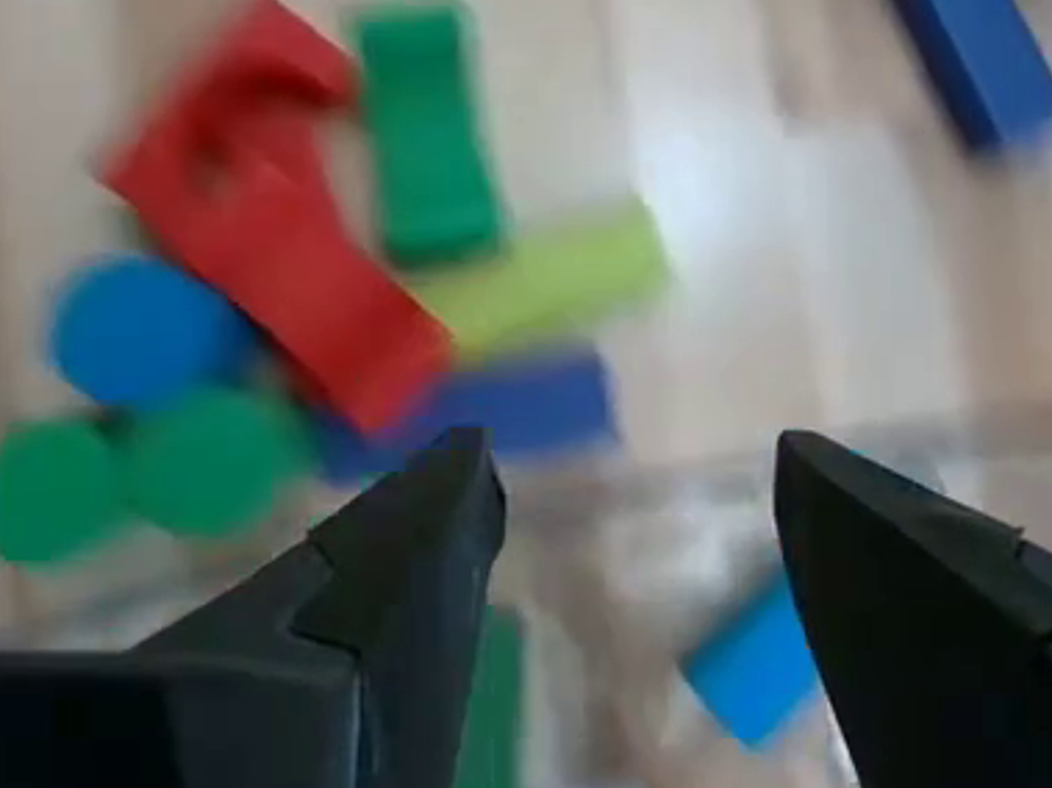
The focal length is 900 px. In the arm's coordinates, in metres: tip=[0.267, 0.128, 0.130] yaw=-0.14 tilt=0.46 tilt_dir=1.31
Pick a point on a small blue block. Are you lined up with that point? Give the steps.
Small blue block: at (154, 334)
Going straight down, the gripper lands at: (567, 429)
Gap right in the picture ≈ -0.086 m
Gap up in the picture ≈ 0.020 m
Picture right, in the arm's axes = (cos(yaw), sin(yaw)) = (cos(-0.14), sin(-0.14)) = (0.990, -0.140)
Picture up, in the arm's axes = (-sin(yaw), cos(yaw)) = (0.140, 0.990)
Move = gap right · picture right + gap up · picture up = -0.086 · (0.990, -0.140) + 0.020 · (0.140, 0.990) = (-0.082, 0.032) m
Goal = tip + move = (0.267, 0.128) + (-0.082, 0.032) = (0.185, 0.160) m
Length of the move = √((-0.082)² + 0.032²) = 0.088 m
Lined up (within 0.02 m)? 0.088 ≥ 0.02, so no
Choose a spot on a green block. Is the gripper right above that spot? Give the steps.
Green block: at (412, 37)
Going straight down, the gripper lands at: (567, 429)
Gap right in the picture ≈ -0.039 m
Gap up in the picture ≈ 0.095 m
Picture right, in the arm's axes = (cos(yaw), sin(yaw)) = (cos(-0.14), sin(-0.14)) = (0.990, -0.140)
Picture up, in the arm's axes = (-sin(yaw), cos(yaw)) = (0.140, 0.990)
Move = gap right · picture right + gap up · picture up = -0.039 · (0.990, -0.140) + 0.095 · (0.140, 0.990) = (-0.025, 0.100) m
Goal = tip + move = (0.267, 0.128) + (-0.025, 0.100) = (0.242, 0.228) m
Length of the move = √((-0.025)² + 0.100²) = 0.103 m
Lined up (within 0.02 m)? 0.103 ≥ 0.02, so no
